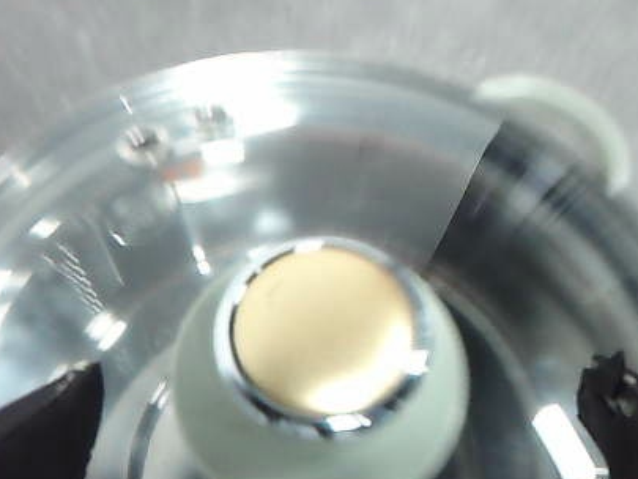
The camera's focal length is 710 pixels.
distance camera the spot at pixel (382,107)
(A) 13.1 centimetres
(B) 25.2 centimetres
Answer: B
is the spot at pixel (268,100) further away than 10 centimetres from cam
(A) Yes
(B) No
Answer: A
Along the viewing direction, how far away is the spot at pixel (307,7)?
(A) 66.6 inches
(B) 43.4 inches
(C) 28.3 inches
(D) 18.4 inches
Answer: D
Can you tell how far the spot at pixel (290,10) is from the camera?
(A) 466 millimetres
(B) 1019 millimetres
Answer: A
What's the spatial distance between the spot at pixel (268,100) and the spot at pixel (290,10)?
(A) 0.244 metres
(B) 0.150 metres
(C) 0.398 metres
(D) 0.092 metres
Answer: A
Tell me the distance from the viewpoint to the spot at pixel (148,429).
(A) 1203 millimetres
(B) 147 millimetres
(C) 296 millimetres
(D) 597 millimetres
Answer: C
